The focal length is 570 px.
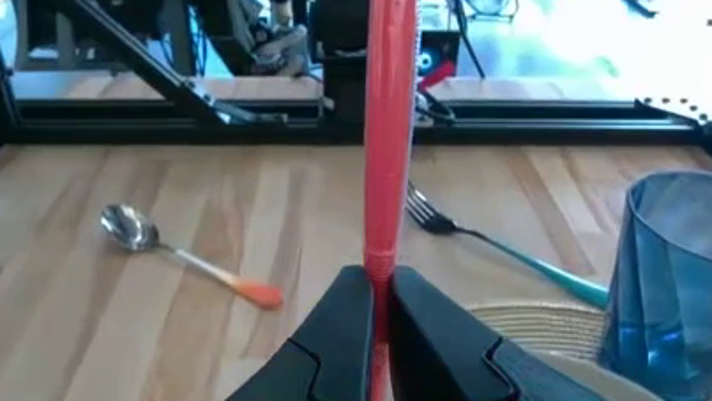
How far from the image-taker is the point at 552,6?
156.52 inches

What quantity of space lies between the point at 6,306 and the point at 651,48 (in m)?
3.650

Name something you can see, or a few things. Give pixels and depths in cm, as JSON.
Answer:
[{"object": "spoon", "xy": [188, 253], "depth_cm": 43.7}, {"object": "teal handle", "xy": [497, 246], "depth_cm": 45.0}, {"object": "red utensil", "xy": [389, 80], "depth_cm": 10.5}, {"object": "tumbler", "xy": [707, 292], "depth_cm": 27.4}]

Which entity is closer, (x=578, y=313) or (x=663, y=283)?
(x=663, y=283)

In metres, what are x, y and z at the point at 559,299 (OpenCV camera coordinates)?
(0.141, 0.069, 0.404)

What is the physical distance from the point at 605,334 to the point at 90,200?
1.369 feet

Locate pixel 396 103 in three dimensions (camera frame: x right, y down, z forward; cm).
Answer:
(0.7, -1.8, 10.6)

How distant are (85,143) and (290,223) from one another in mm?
258

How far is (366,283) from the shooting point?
9.7cm

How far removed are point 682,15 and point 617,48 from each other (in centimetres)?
80.0

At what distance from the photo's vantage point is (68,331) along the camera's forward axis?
0.366 metres

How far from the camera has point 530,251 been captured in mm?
451

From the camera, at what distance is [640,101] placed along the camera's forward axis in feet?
2.089

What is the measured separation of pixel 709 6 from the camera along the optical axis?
3.720m

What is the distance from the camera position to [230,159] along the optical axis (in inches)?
22.01

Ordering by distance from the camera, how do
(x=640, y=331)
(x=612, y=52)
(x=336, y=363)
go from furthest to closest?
(x=612, y=52)
(x=640, y=331)
(x=336, y=363)

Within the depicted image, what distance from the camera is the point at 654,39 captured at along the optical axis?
3.492 m

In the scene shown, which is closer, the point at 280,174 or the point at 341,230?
the point at 341,230
